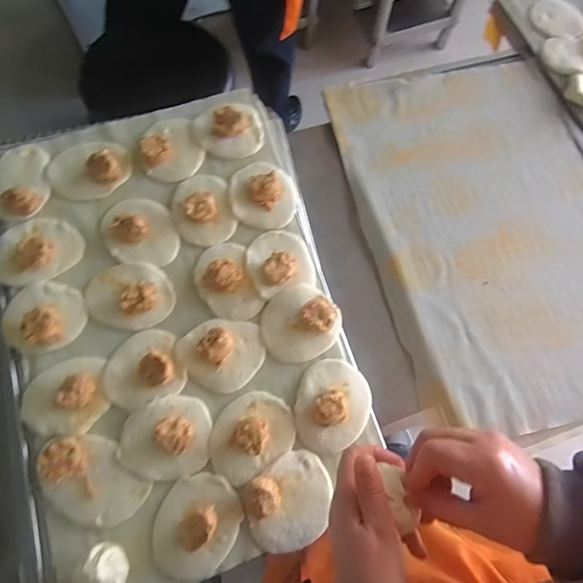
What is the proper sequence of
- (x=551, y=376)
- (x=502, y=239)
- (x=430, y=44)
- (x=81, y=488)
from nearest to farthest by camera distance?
1. (x=81, y=488)
2. (x=551, y=376)
3. (x=502, y=239)
4. (x=430, y=44)

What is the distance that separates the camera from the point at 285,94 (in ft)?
4.40

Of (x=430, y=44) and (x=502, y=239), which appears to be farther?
(x=430, y=44)

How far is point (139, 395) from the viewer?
1.715 feet

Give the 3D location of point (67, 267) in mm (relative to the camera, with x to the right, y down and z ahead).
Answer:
(-290, -32, 566)

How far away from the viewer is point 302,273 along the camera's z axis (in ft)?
1.85

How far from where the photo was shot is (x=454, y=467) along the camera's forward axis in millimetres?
323

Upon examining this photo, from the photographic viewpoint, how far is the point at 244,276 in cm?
55.8

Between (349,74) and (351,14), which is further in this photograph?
(349,74)

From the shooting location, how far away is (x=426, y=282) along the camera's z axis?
618mm

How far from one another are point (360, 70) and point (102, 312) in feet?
5.26

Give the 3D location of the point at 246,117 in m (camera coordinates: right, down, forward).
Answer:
(-0.064, -0.252, 0.613)

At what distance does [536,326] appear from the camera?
611mm

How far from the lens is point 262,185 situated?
574 millimetres

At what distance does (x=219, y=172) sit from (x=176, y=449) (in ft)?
1.19

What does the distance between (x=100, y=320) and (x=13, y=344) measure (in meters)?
0.10

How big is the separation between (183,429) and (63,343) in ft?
0.62

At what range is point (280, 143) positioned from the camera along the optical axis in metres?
0.67

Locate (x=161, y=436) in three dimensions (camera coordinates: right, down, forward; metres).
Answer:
(-0.142, 0.159, 0.483)

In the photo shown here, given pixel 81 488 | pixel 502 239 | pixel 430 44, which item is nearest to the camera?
pixel 81 488

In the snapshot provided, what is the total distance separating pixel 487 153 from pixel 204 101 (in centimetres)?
45.9

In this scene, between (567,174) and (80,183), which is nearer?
(80,183)

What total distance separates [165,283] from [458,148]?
0.51 m
